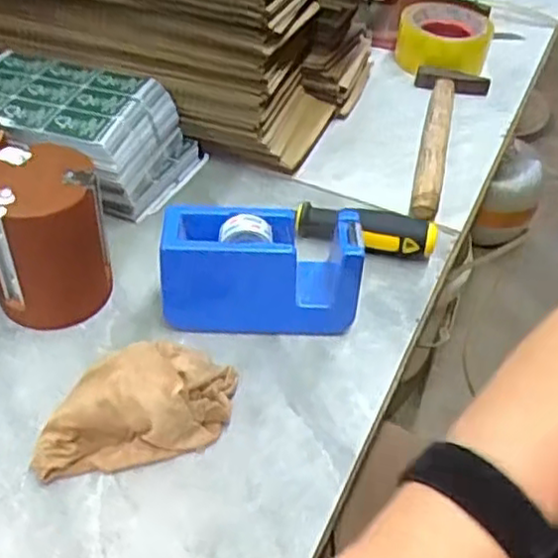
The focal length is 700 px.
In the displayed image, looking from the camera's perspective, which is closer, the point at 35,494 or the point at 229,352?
the point at 35,494

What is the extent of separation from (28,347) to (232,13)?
27.6cm

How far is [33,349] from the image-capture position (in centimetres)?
46.2

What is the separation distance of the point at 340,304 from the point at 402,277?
9.4cm

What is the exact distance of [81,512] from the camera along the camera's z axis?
0.384 m

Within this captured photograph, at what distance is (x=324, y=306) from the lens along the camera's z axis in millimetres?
469

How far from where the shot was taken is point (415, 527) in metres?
0.271

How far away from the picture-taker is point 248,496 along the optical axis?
0.398 m

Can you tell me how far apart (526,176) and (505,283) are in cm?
23.9

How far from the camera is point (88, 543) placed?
37.2 centimetres

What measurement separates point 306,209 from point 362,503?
0.228m

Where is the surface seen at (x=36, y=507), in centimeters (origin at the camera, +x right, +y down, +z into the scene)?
(-13.4, 12.6, 38.5)

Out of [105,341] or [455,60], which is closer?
[105,341]

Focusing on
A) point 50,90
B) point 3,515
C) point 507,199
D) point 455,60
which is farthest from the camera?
point 507,199

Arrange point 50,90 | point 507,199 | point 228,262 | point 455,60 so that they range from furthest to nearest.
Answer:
point 507,199 > point 455,60 > point 50,90 > point 228,262

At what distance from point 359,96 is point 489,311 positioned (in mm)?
960

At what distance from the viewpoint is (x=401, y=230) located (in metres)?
0.543

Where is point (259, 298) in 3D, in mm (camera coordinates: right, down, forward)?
(-13, 13, 464)

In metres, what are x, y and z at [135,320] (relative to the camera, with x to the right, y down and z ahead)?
(-0.100, 0.029, 0.488)

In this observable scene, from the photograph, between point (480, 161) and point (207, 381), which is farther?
point (480, 161)

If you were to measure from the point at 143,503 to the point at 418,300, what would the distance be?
0.247 meters

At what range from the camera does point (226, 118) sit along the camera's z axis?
0.577 meters

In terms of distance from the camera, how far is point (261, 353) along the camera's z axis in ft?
1.567
